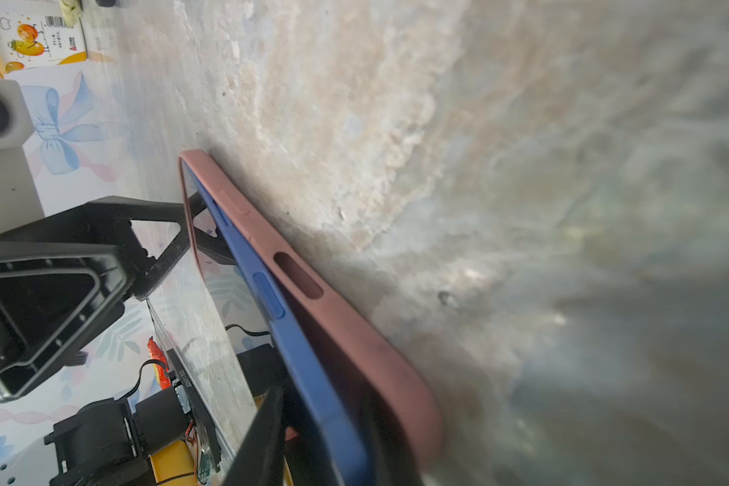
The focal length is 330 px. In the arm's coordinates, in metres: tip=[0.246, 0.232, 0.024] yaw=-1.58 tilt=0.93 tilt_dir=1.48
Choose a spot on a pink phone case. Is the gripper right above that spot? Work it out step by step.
Pink phone case: pixel (352, 347)
Spot straight below the gripper: (357, 379)
Error right in the image: about 0.008 m
Error up in the image: about 0.023 m
Image right, in the arm's axes = (cos(yaw), sin(yaw)) = (cos(-1.58), sin(-1.58)) = (-0.009, -1.000)
Image up, in the arm's axes = (-sin(yaw), cos(yaw)) = (1.000, -0.009)
Move = error right * image right + error up * image up = 0.008 * (-0.009, -1.000) + 0.023 * (1.000, -0.009) = (0.023, -0.008) m
Target = tip + move = (0.246, 0.232) + (0.023, -0.008) = (0.269, 0.224) m
Length of the move = sqrt(0.023^2 + (-0.008)^2) = 0.024 m
Lined up (within 0.02 m)? 0.024 >= 0.02, so no
